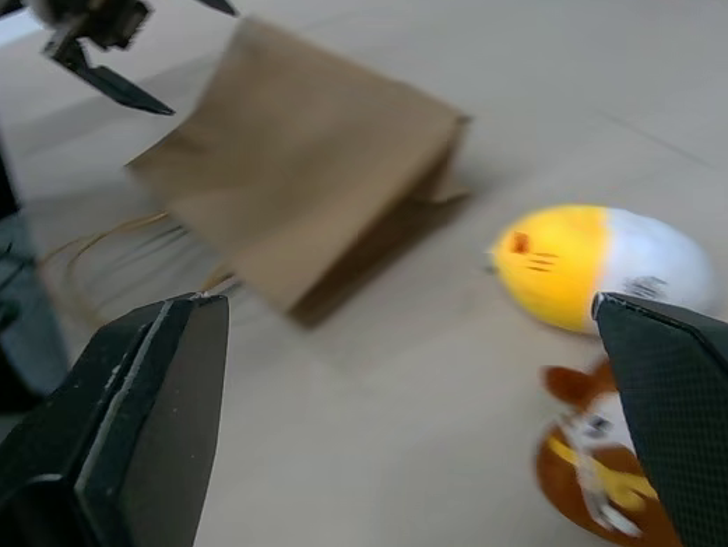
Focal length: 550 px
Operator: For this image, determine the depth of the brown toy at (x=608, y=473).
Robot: 18.2 cm
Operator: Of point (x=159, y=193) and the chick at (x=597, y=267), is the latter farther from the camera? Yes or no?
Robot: no
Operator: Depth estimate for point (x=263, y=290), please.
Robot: 29.3 cm
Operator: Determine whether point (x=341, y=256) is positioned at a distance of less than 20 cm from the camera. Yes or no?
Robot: no
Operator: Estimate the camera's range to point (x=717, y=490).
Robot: 7.1 cm
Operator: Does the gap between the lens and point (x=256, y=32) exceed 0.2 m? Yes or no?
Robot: yes
